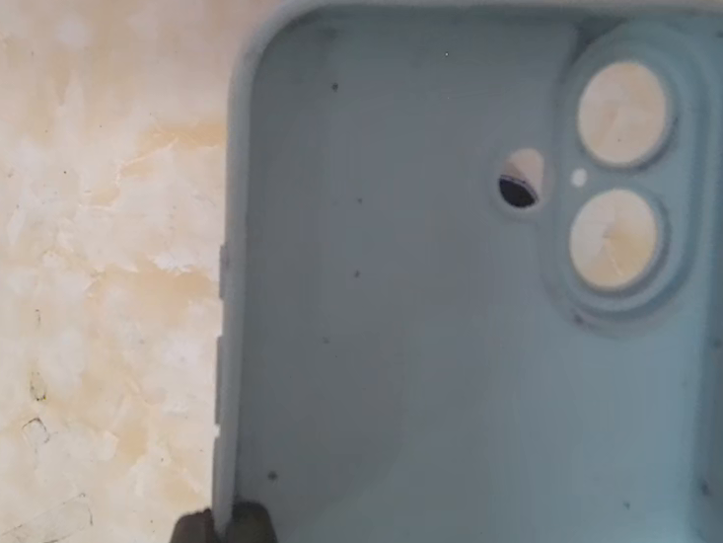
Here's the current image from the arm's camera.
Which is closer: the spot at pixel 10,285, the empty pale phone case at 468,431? The empty pale phone case at 468,431 is nearer.
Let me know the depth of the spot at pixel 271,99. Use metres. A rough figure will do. I'd say 0.09m.
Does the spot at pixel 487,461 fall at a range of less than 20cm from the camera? yes
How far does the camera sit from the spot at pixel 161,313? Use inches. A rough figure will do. Roughly 9in.
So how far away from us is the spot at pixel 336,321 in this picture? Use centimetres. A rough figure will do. The camera is 10cm from the spot at pixel 336,321.
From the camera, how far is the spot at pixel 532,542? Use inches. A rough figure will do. Estimated at 5in.
